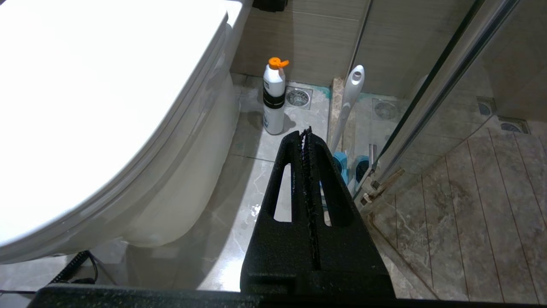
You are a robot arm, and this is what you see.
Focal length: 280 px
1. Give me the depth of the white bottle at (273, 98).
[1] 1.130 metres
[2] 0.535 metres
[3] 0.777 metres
3
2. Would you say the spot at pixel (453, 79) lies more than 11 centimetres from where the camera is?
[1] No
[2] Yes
2
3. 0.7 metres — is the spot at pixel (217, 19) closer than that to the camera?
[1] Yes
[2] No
1
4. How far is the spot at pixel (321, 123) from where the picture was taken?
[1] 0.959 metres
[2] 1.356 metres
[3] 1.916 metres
1
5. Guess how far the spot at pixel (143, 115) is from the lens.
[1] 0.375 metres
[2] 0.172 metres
1
